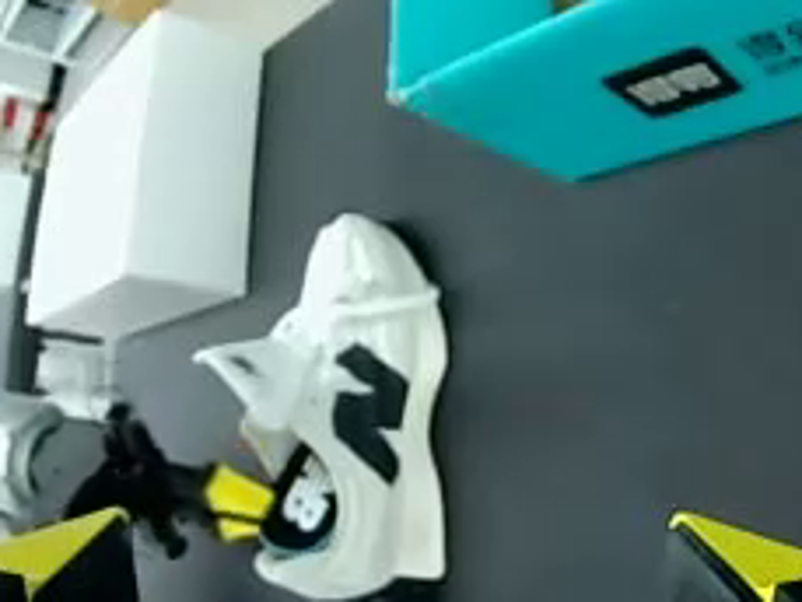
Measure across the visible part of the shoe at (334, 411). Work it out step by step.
Physical span ≈ 23.9 cm
Edges: (306, 269), (370, 592)
Apparent span = √((370 - 306)² + (592 - 269)²) = 329 px
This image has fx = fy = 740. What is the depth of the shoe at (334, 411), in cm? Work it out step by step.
Distance = focal length × physical span / apparent span = 740 × 23.9 / 329 = 53.8 cm
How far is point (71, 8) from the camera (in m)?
4.52
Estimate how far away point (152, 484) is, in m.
0.48
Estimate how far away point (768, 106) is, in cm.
35.4
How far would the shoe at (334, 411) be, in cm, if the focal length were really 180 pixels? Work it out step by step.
Distance = focal length × physical span / apparent span = 180 × 23.9 / 329 = 13.1 cm
